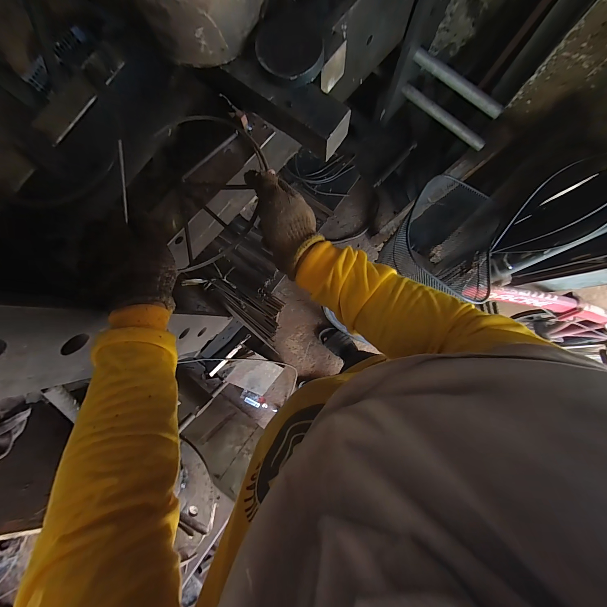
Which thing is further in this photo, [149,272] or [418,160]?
[418,160]

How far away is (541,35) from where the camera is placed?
0.635 m

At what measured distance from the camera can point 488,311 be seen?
1266mm

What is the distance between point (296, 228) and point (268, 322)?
612mm

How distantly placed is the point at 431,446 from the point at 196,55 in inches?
18.39

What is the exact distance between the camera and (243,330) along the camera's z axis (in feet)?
3.570

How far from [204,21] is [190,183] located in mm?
168

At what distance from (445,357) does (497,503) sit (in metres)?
0.126

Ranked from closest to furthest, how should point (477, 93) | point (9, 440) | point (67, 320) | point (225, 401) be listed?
point (67, 320), point (9, 440), point (477, 93), point (225, 401)

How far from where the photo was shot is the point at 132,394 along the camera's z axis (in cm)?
27.5

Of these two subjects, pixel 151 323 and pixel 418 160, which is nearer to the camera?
pixel 151 323

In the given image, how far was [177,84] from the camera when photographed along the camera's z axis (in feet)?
1.712

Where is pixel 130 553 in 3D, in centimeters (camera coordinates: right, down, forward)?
(-12.5, 18.1, 20.7)

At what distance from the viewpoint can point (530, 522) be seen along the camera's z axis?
0.132m

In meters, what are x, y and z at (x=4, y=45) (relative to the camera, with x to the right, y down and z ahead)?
(-1.198, -1.033, 1.141)

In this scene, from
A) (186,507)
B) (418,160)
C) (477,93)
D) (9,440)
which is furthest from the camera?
(418,160)

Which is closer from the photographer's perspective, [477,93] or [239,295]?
[477,93]

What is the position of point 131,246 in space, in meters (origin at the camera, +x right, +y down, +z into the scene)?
(-0.203, -0.068, 0.335)

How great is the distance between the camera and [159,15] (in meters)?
0.297

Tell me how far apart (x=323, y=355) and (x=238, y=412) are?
445 mm

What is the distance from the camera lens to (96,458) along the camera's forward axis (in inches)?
9.36

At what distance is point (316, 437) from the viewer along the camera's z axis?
9.14 inches

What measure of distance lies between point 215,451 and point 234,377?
26.0 cm
